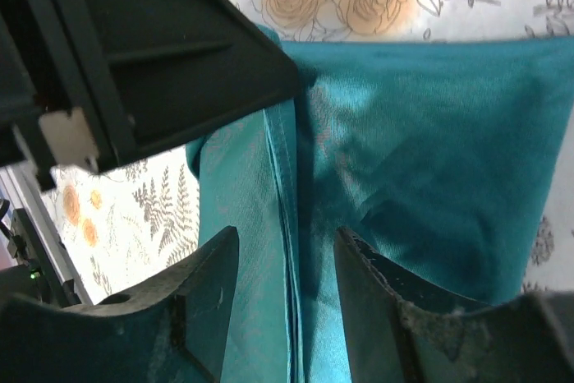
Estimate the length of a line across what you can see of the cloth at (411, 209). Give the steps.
Actual size ≈ 16.0 cm
Edges: (201, 214), (543, 207)
Size in pixels = √((543 − 201)² + (214 − 207)²) = 342 px
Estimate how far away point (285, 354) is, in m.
0.18
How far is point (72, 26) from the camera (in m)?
0.07
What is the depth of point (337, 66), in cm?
13.9
